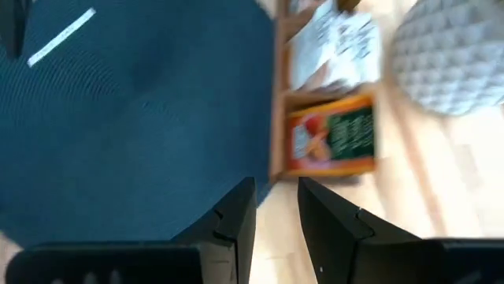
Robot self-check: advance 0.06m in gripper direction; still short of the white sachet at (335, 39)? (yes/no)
Yes.
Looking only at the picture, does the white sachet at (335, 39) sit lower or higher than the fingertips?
Higher.
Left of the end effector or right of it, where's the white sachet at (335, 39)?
Right.
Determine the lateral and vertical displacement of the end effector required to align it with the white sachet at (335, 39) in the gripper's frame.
Right by 0.059m, up by 0.062m.
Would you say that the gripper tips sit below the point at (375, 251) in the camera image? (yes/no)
No.
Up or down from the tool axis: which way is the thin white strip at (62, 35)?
Up.
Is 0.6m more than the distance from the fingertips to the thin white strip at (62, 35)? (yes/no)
Yes.
